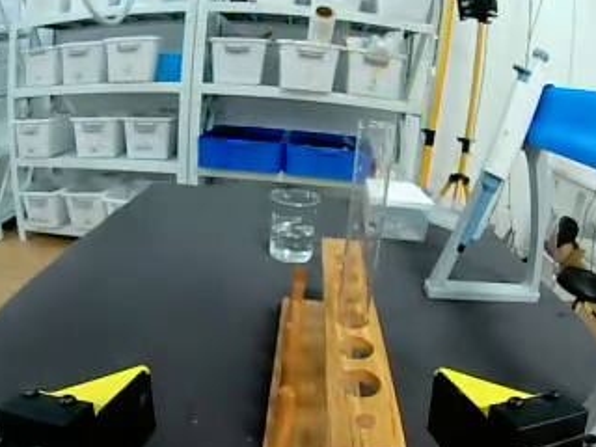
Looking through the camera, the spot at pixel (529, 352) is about 34.4 cm away.
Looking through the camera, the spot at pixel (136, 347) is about 31.6 cm away.
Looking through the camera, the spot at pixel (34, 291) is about 36.9 cm away.
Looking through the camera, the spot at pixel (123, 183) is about 221.7 cm away.
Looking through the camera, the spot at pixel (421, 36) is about 189.0 cm away.
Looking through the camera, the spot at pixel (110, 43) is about 168.0 cm away.
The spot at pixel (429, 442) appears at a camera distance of 24.2 cm.
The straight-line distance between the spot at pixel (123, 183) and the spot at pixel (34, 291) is 202.3 cm.
